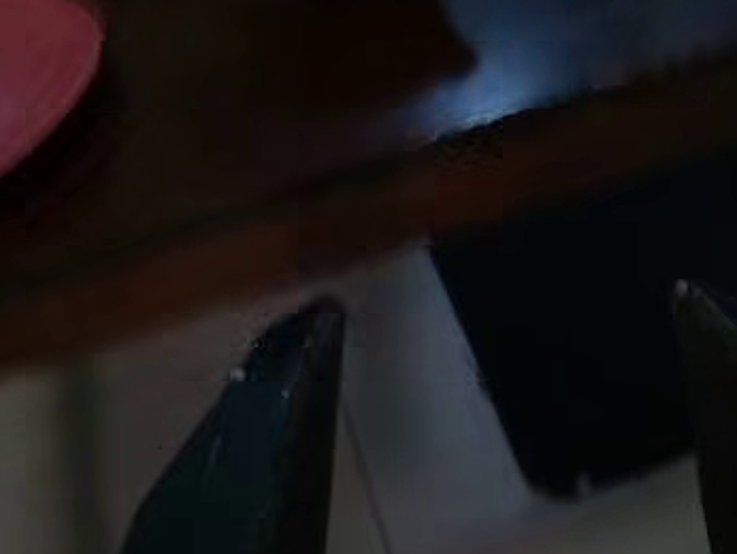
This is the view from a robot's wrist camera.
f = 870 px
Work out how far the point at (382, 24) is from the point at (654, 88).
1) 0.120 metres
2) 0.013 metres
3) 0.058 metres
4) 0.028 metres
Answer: 1
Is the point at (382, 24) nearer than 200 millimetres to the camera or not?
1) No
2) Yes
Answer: 1
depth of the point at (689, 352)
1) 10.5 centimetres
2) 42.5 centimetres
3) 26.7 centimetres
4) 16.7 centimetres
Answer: 1
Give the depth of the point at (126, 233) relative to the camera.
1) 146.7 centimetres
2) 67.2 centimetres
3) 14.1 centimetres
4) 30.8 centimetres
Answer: 4
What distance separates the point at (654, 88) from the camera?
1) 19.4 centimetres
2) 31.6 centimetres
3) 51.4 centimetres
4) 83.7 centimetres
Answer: 2
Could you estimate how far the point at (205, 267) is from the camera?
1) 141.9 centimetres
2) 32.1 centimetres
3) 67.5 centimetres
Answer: 2
